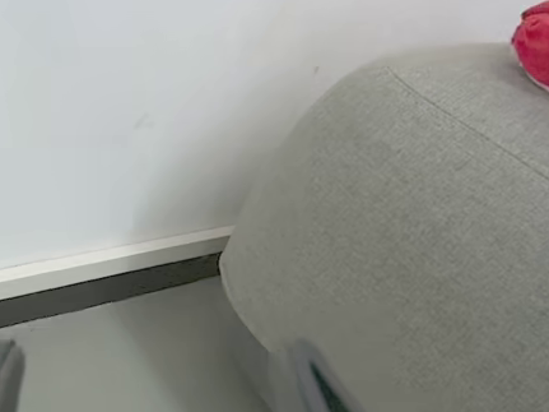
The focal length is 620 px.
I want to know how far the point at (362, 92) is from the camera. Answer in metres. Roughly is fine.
0.48 m
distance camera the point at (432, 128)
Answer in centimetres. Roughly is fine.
44 cm
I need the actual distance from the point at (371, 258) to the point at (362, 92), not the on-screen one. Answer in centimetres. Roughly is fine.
12 cm
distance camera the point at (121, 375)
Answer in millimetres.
567 mm
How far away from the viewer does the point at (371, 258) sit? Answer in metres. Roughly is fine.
0.44 m
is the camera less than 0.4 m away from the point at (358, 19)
no
